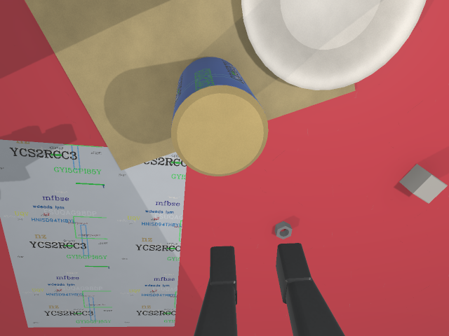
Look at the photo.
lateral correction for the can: Left
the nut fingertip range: 31.3cm
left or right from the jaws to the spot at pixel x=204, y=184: Left
